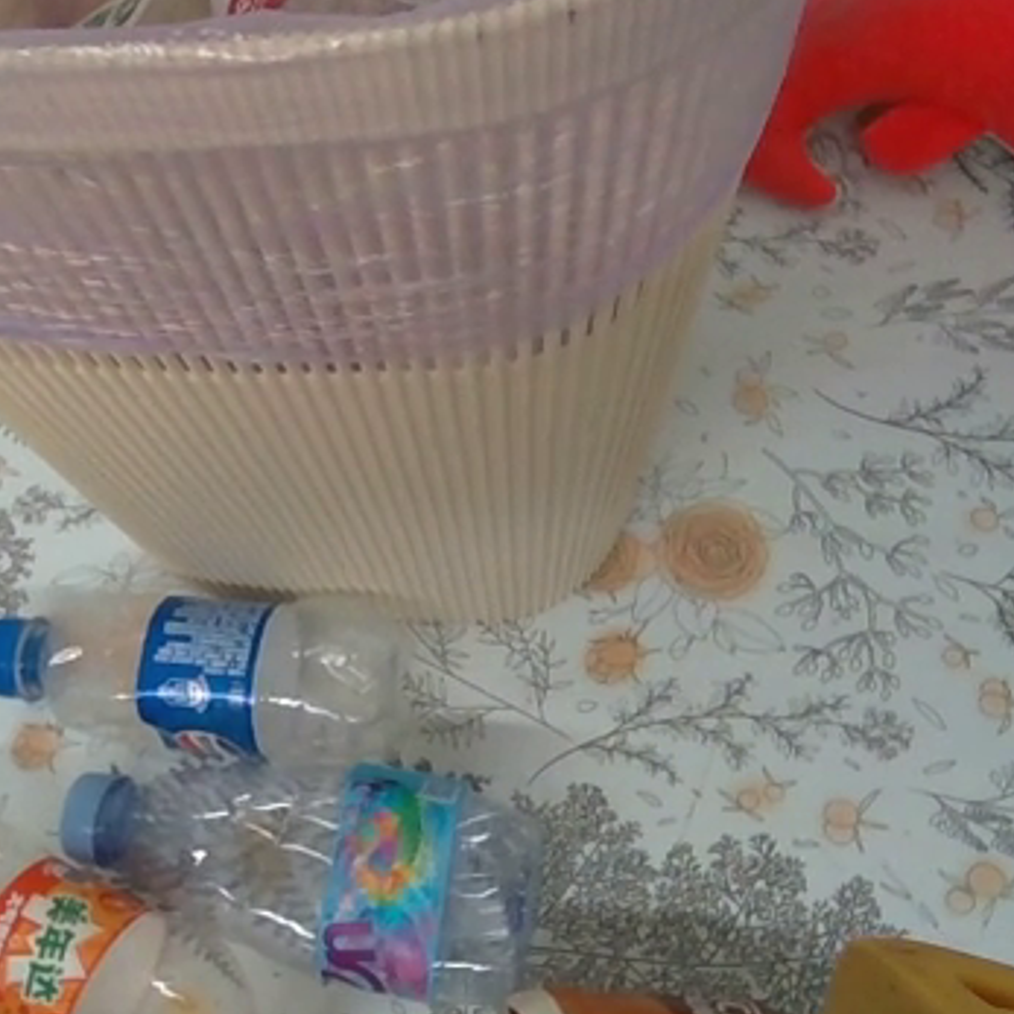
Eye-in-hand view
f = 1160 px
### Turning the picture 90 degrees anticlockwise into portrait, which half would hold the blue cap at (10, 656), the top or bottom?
Bottom.

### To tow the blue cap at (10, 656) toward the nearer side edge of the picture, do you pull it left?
Yes.

